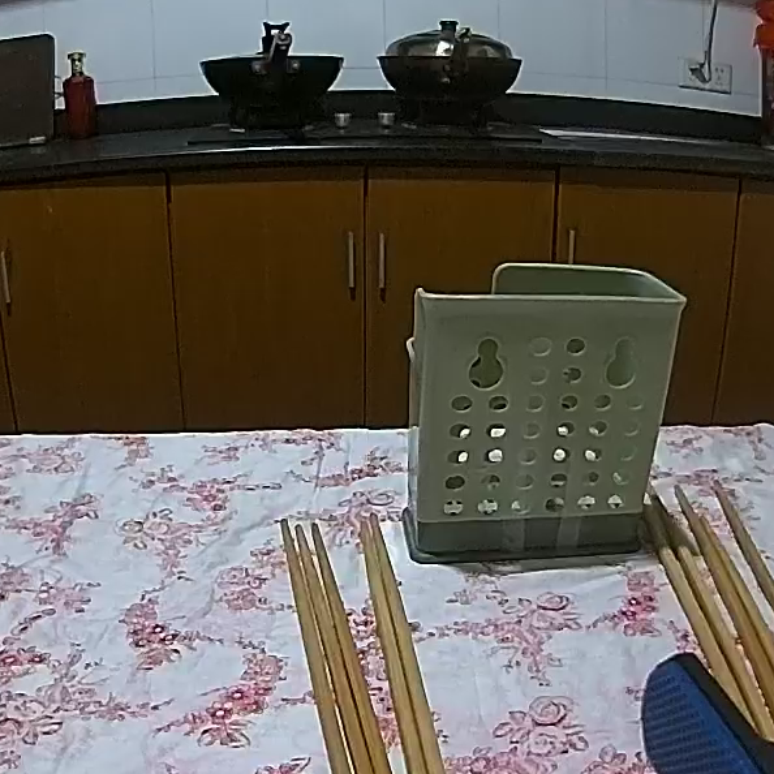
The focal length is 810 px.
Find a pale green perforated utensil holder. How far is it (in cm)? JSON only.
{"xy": [530, 415], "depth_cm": 38.5}
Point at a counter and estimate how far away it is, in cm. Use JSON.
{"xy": [259, 140], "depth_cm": 156.0}
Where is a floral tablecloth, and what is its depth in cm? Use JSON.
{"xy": [80, 633], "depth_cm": 36.2}
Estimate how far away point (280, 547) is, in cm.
43.5
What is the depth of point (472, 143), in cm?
147.1
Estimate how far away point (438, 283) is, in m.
1.570
